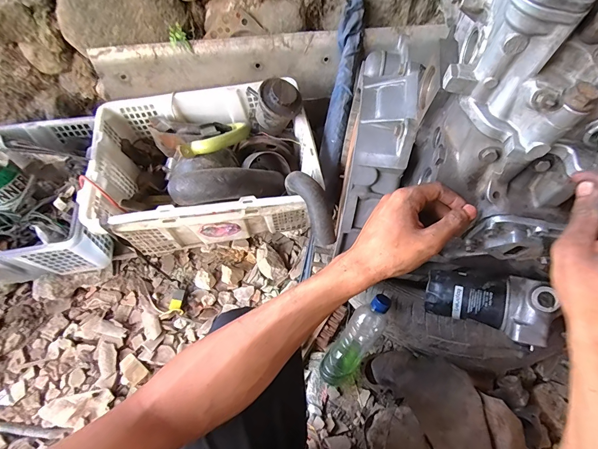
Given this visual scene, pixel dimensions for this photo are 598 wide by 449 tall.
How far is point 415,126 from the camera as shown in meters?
0.401

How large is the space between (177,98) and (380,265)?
0.722 m

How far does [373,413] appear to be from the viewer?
0.649 meters

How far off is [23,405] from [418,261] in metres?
0.887

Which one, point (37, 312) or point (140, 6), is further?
point (37, 312)

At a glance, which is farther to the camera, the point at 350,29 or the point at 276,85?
the point at 350,29

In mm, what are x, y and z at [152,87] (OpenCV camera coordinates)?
(-356, -339, 844)

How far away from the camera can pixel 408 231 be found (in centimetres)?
30.1

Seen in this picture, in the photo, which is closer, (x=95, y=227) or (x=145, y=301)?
(x=95, y=227)

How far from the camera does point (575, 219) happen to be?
24.7cm

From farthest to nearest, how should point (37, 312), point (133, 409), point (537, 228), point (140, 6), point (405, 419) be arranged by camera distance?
point (37, 312)
point (140, 6)
point (405, 419)
point (537, 228)
point (133, 409)

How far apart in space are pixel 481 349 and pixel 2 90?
1.202 metres

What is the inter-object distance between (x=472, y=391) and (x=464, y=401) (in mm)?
21

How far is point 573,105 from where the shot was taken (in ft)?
0.806

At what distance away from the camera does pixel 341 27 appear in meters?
0.785

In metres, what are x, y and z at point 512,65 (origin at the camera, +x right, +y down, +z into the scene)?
(0.189, -0.140, 0.274)

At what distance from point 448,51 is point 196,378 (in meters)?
0.433

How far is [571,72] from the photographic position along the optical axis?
26.2cm

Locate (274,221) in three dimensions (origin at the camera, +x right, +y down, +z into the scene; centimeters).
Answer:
(-5.3, -0.7, 77.6)

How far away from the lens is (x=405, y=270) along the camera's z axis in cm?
30.1

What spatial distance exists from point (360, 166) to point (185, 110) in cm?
57.5

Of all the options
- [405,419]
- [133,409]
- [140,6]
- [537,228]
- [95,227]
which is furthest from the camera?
[140,6]

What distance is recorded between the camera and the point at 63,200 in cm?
80.8
